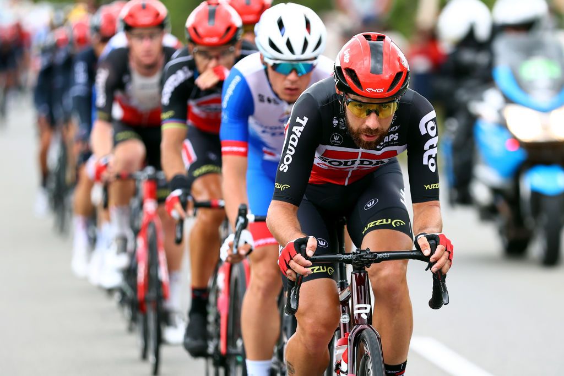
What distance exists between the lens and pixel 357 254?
9.59 meters

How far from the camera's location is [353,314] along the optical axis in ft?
33.3

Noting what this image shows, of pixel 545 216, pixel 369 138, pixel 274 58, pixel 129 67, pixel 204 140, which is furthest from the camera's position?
pixel 545 216

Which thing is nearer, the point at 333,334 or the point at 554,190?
the point at 333,334

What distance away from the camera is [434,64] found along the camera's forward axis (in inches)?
1533

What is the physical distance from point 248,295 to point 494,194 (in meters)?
11.4

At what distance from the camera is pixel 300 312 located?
10.4 meters

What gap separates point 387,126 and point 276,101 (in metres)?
2.70

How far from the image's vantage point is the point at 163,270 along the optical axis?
15.9 metres

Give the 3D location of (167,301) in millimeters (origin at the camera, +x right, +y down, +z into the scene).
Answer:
(-777, 767, 16000)

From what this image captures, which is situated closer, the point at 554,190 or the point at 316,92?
the point at 316,92

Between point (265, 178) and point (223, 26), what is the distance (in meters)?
1.15

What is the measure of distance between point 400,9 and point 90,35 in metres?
31.5

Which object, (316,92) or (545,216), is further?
(545,216)

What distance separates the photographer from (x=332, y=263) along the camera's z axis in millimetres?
10586

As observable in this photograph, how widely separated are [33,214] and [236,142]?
21.7 metres

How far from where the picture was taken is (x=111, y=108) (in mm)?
18187

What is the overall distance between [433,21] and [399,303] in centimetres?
3114

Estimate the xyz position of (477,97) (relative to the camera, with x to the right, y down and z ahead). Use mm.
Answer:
(1980, -913, 23922)

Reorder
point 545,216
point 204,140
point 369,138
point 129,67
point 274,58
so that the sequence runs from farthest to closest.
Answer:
point 545,216
point 129,67
point 204,140
point 274,58
point 369,138

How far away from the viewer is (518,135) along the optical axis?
2233cm

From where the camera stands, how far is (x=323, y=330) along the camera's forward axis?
407 inches

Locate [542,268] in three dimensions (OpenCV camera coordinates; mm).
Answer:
(2448, 762, 22250)
